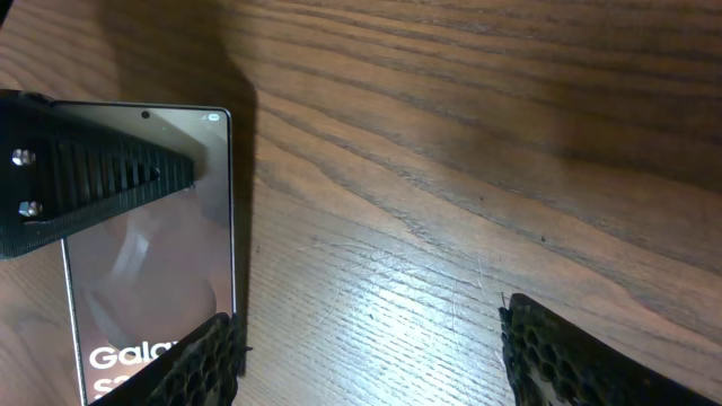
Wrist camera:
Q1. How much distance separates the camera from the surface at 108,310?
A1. Somewhere near 19.0 cm.

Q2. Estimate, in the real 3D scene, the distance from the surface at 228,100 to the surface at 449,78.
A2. Around 12.1 cm.

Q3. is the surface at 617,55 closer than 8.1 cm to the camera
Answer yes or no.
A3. no

